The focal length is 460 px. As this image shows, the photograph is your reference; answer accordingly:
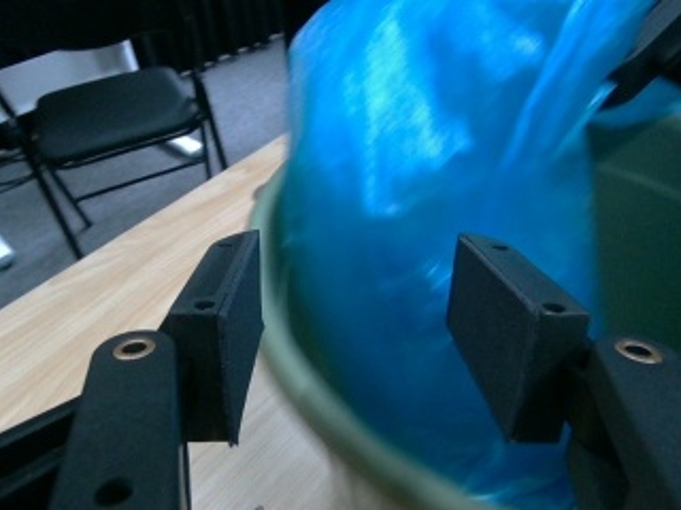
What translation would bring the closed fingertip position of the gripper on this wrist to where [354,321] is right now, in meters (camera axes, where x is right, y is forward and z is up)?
(0.001, 0.042, -0.015)

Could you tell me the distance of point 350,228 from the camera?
0.153 m

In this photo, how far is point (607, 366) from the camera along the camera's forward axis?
6.6 centimetres

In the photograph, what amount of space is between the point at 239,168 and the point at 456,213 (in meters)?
0.453

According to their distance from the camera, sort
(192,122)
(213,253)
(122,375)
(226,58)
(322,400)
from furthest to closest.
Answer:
1. (226,58)
2. (192,122)
3. (322,400)
4. (213,253)
5. (122,375)

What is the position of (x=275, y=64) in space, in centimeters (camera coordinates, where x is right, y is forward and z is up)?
(-33.6, 235.4, 97.8)

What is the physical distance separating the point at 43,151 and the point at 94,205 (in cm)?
61.1

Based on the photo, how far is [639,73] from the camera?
0.533 feet

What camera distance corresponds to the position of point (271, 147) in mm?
596

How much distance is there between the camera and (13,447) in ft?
0.191

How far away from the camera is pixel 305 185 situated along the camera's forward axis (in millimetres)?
160

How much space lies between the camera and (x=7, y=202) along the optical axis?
1.570 metres

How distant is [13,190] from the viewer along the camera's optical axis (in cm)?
162.5

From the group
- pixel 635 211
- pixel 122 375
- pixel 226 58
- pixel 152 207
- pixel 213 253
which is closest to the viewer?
pixel 122 375

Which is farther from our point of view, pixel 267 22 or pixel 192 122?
pixel 267 22

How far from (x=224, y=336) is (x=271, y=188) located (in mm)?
121

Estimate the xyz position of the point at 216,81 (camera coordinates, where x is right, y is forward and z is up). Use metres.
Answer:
(-0.613, 2.233, 0.851)

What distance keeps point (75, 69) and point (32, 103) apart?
0.637 feet

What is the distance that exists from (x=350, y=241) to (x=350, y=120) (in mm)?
40

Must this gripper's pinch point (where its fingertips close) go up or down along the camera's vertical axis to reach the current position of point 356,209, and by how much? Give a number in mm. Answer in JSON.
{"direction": "up", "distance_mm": 23}

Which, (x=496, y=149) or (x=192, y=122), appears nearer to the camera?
(x=496, y=149)

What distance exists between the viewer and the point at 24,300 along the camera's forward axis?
0.413 meters

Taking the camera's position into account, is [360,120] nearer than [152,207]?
Yes

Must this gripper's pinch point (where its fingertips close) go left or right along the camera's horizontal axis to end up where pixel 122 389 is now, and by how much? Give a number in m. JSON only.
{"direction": "left", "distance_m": 0.032}

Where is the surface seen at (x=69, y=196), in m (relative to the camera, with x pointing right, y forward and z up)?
(-0.783, 1.286, 0.169)

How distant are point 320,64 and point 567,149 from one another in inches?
3.42

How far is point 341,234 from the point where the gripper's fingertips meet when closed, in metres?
0.043
